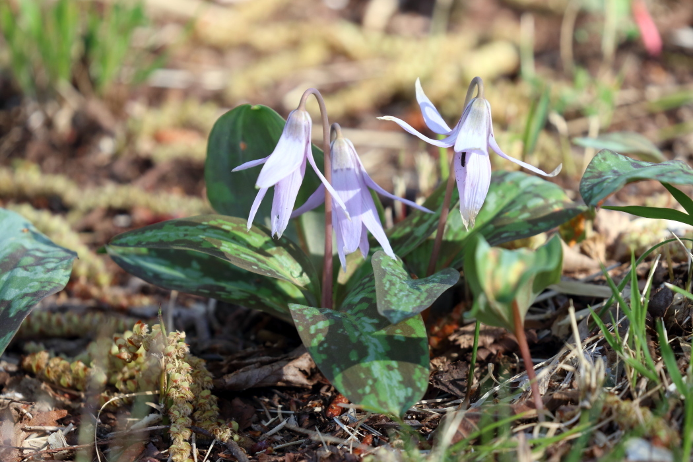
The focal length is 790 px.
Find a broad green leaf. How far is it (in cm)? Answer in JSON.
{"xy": [228, 246], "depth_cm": 37.4}
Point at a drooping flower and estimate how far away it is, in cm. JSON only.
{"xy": [466, 150], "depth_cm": 34.7}
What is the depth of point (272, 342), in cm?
44.6
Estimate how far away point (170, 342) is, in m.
0.360
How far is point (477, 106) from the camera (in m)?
0.348
